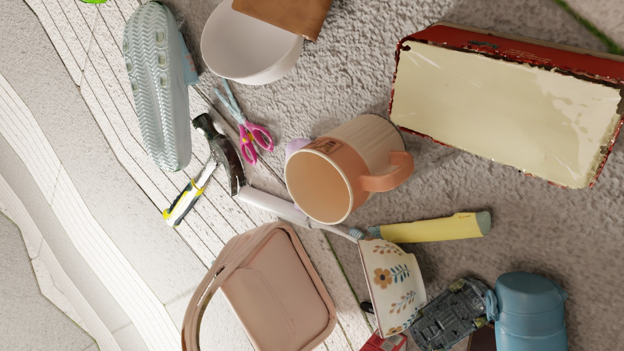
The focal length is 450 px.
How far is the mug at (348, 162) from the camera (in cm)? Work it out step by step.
Edges: (290, 196), (402, 138)
Actual span across the view ≈ 12.8 cm
Apparent span = sqrt((402 - 290)^2 + (196 - 138)^2) = 126 px
Depth = focal length * actual span / apparent span = 450 * 12.8 / 126 = 45.7 cm
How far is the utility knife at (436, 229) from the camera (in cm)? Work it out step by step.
Edges: (370, 233), (491, 220)
Actual span across the view ≈ 13.5 cm
Apparent span = sqrt((491 - 370)^2 + (233 - 220)^2) = 122 px
Depth = focal length * actual span / apparent span = 450 * 13.5 / 122 = 49.8 cm
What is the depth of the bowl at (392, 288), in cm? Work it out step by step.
Edges: (375, 238), (398, 333)
Actual span across the view ≈ 11.4 cm
Apparent span = sqrt((398 - 375)^2 + (333 - 238)^2) = 98 px
Depth = focal length * actual span / apparent span = 450 * 11.4 / 98 = 52.3 cm
